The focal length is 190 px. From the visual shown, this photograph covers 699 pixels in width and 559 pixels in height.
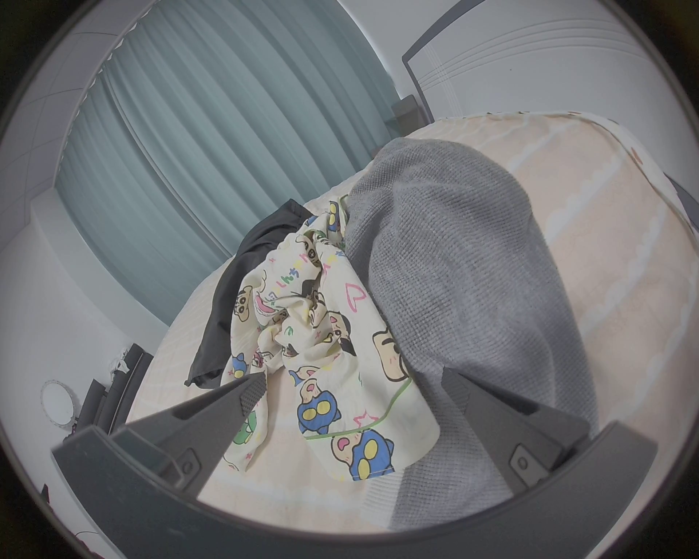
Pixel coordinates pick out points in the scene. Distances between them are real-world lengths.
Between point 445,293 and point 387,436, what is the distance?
0.344ft

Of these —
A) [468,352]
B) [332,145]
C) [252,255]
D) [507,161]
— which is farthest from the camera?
[332,145]

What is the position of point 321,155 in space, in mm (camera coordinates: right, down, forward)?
(-186, -821, 1105)

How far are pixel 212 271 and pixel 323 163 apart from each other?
134.6cm

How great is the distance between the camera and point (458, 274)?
11.3 centimetres

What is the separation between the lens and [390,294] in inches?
5.62

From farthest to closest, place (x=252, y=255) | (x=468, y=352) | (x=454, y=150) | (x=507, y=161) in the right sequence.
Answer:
(x=252, y=255) → (x=507, y=161) → (x=454, y=150) → (x=468, y=352)

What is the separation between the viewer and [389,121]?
100.8cm

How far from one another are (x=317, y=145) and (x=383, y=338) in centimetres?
132.9

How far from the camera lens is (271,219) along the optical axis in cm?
33.6

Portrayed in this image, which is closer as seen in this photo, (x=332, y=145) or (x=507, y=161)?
(x=507, y=161)

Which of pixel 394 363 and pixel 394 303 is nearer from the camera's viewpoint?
pixel 394 363

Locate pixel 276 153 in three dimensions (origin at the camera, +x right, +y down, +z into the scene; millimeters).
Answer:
(-479, -831, 1047)

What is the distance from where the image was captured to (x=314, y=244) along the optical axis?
0.667 ft

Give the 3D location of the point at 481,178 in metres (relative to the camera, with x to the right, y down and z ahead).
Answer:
(0.103, -0.079, 0.117)

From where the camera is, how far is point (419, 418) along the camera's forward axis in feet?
0.314

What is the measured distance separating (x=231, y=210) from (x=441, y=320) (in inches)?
60.93

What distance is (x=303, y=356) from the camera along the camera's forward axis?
0.186m

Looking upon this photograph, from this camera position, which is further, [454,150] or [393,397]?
[454,150]

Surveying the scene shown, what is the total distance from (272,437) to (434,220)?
0.264 meters

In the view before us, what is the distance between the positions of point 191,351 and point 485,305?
27.17 inches

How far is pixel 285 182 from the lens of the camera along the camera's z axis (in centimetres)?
117.1

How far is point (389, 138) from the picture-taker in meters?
1.131
